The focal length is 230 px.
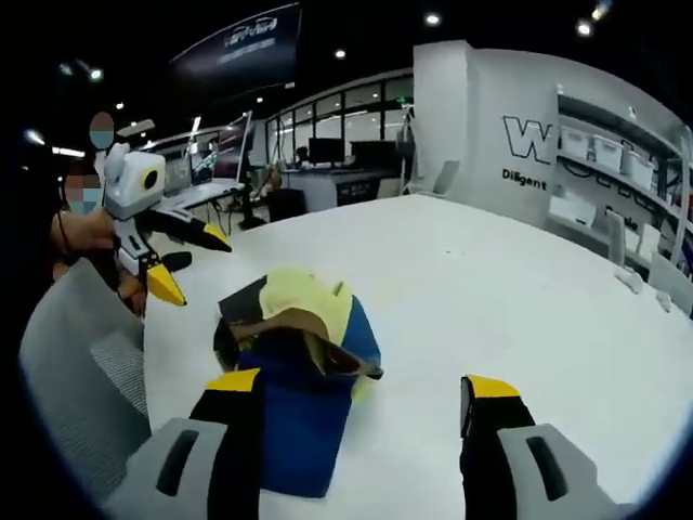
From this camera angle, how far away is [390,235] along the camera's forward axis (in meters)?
0.562

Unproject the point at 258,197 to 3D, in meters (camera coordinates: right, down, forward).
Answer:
(-1.820, -1.324, 3.691)

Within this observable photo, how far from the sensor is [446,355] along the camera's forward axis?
0.234 meters

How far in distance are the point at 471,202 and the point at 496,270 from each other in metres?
2.350

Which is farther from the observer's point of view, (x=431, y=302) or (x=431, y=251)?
(x=431, y=251)

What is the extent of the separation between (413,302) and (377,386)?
150 millimetres

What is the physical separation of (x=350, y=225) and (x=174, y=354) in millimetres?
524

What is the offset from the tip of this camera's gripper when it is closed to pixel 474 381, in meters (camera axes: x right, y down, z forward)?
(0.042, -0.004, -0.040)

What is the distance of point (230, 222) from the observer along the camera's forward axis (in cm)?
330.7

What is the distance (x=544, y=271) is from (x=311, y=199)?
2.339 m

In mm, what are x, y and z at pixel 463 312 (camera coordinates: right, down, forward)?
(151, 60, 301)

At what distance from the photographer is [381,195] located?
8.056 ft

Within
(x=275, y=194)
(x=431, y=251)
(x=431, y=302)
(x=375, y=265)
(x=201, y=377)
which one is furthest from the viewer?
(x=275, y=194)

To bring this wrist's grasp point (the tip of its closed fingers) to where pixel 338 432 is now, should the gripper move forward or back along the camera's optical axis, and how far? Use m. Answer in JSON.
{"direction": "forward", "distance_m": 0.027}

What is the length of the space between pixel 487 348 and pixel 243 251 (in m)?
0.512

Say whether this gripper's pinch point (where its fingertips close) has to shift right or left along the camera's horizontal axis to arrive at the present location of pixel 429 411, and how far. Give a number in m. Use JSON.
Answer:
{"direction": "right", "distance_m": 0.053}

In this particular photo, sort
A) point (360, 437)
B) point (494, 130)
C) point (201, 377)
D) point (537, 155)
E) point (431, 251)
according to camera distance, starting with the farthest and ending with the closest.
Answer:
point (494, 130) > point (537, 155) > point (431, 251) > point (201, 377) > point (360, 437)

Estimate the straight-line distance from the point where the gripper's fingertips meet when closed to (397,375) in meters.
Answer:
0.104

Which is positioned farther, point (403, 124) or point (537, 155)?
point (403, 124)

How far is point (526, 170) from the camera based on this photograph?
1.757 m

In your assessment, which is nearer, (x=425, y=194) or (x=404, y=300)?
(x=404, y=300)

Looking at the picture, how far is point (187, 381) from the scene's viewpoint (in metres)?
0.180

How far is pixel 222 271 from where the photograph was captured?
0.402 meters

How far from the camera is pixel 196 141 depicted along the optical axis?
161.43 inches

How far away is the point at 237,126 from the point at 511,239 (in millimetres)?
959

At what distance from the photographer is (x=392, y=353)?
0.240 meters

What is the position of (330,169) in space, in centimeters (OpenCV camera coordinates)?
(-31.2, -112.2, 233.9)
